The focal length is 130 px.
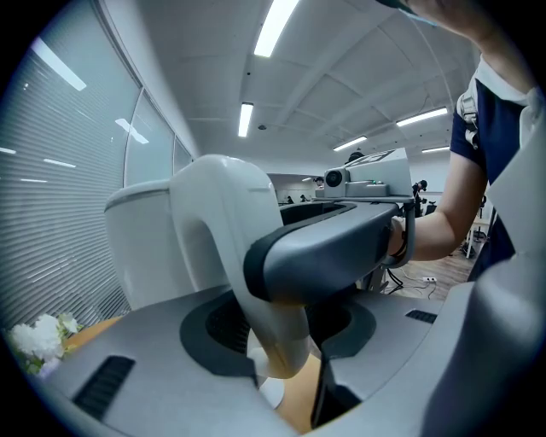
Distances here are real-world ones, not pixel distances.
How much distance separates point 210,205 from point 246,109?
8.622 feet

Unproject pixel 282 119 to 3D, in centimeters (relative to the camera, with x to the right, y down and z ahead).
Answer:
(24.9, -276.3, 307.1)

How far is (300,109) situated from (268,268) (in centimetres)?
410.1

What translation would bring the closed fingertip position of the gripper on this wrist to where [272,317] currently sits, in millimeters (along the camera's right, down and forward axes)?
(-9, 0, -51)

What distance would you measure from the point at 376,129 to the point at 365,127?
1.226 feet

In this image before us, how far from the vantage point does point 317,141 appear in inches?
153.26

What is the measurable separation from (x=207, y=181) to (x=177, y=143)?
8.402 ft

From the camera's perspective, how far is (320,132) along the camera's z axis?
3.610 metres

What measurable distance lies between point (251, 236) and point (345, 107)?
4.318 meters

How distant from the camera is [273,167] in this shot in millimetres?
3826

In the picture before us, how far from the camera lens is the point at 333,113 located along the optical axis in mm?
2855

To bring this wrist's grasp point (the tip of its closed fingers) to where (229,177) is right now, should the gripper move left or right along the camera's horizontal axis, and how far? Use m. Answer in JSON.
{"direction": "left", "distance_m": 0.030}

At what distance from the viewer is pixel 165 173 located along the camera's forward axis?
1371mm

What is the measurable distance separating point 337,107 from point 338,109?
0.082 metres

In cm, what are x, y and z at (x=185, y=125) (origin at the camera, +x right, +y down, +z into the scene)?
(-169.1, -178.5, 186.1)

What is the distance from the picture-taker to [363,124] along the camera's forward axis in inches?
118.99

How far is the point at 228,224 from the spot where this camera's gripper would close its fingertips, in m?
0.077

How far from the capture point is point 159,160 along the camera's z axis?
118.1 cm

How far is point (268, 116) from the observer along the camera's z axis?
9.697 feet

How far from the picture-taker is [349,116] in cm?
284.6

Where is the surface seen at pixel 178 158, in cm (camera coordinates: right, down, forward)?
(-162.3, -102.1, 179.1)
